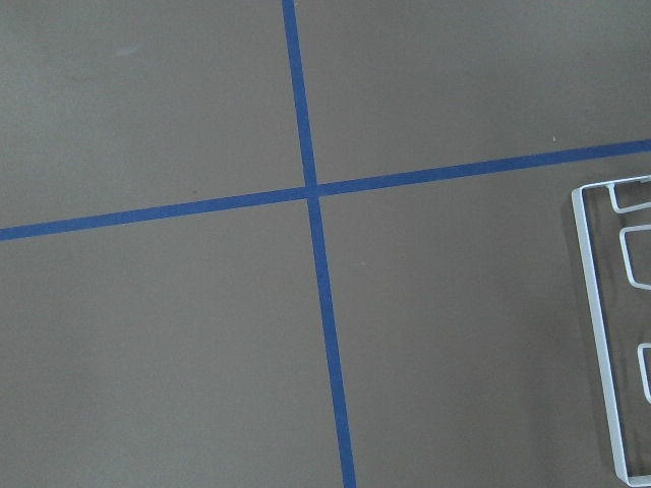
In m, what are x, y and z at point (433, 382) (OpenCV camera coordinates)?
(0.086, 0.109, 0.376)

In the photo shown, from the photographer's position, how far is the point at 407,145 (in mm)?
390

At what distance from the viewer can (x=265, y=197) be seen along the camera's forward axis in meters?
0.395

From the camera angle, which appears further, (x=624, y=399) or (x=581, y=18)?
(x=581, y=18)

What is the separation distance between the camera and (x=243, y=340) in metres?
0.388

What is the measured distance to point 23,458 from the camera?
0.393 metres

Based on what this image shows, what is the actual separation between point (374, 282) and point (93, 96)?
0.955 feet

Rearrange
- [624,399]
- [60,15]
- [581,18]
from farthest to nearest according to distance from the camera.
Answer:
1. [60,15]
2. [581,18]
3. [624,399]

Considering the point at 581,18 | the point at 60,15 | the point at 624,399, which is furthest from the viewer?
the point at 60,15

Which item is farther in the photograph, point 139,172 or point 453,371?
point 139,172

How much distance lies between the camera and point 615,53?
15.15 inches

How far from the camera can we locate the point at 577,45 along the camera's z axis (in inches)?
15.24

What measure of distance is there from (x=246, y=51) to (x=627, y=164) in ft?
1.072

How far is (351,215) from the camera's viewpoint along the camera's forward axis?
38.9cm

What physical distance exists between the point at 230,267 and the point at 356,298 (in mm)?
107

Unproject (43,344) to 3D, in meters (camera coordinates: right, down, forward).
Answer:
(-0.239, 0.083, 0.398)

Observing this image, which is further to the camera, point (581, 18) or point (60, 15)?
point (60, 15)

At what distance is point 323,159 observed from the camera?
1.291ft

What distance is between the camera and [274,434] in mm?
381

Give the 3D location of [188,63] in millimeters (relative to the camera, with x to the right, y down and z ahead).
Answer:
(-118, -157, 406)

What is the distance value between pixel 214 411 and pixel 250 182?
0.191 metres

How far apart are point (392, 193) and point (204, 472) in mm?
273

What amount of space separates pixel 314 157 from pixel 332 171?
0.062 ft
